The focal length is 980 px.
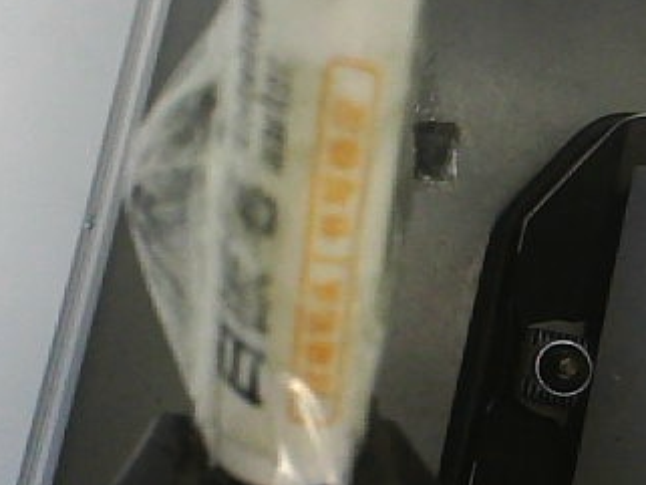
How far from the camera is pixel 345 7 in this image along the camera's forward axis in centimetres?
7.9

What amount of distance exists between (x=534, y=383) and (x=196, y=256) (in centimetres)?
82.4

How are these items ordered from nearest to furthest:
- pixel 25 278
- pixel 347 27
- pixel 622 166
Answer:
pixel 347 27 → pixel 25 278 → pixel 622 166

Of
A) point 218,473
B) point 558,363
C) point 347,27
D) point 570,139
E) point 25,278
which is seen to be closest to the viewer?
point 347,27

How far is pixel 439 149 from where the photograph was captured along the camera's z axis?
1.076 meters

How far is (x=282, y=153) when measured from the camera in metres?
0.084

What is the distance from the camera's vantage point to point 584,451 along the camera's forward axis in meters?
0.832

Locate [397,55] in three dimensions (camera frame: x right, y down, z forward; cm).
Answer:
(0.6, -1.5, 8.2)

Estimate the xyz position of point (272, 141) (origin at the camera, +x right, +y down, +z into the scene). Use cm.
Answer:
(-0.4, -0.9, 8.4)

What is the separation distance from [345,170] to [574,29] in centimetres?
107.2

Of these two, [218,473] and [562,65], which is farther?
[562,65]

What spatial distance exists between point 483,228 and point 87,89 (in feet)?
2.387

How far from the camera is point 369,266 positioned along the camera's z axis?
3.55 inches

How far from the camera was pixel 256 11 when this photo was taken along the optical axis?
8.1cm

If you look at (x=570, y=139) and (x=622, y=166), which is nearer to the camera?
(x=622, y=166)

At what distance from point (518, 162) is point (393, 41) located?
101.7 centimetres

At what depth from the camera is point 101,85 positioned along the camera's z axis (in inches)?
15.71

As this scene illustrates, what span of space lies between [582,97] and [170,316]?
103.7 centimetres

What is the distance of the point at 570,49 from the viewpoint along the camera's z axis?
109.3 centimetres

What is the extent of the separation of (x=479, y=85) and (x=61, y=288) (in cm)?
76.9

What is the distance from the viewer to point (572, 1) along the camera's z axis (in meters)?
1.102

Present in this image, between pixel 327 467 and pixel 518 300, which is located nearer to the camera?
pixel 327 467

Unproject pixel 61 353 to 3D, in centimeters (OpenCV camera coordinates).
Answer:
(-10.7, 4.5, 39.8)
